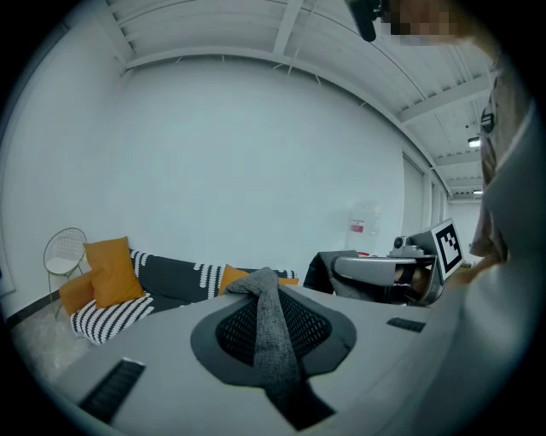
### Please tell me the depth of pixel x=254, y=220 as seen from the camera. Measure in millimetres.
Around 975 mm.

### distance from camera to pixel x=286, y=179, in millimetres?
Around 1011 mm.

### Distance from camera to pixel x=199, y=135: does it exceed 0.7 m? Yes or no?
Yes.

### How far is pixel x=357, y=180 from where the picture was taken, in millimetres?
Around 1169 mm.

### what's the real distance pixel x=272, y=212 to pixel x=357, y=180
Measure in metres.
Around 0.963 m.

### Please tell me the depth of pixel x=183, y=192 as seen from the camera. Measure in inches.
Around 33.5 in.

